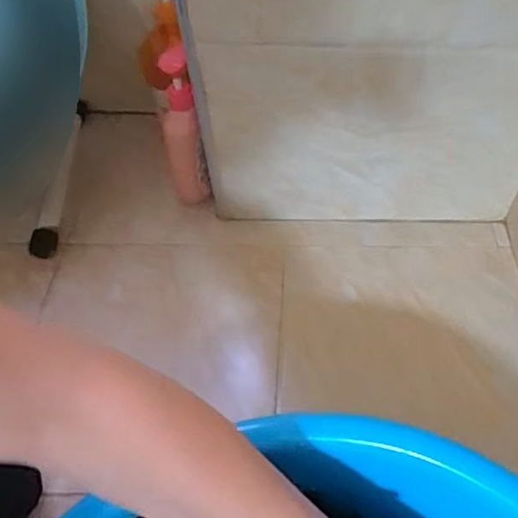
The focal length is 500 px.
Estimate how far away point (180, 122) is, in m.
0.629
